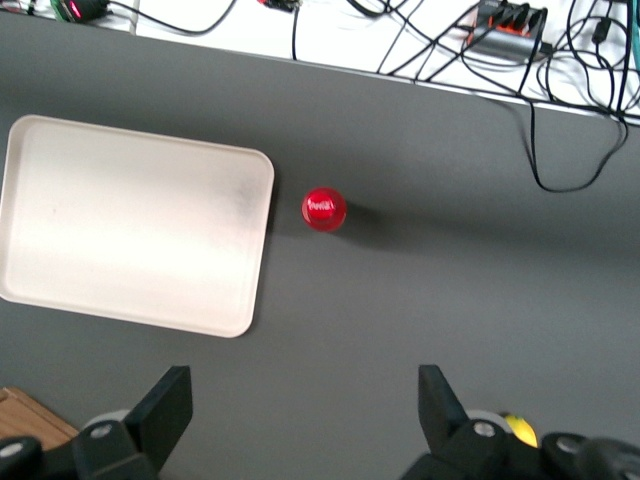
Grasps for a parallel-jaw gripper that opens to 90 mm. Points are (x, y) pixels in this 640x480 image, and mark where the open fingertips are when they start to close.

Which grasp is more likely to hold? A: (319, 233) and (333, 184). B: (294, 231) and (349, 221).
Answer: A

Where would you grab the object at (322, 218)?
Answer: [[292, 214], [347, 207]]

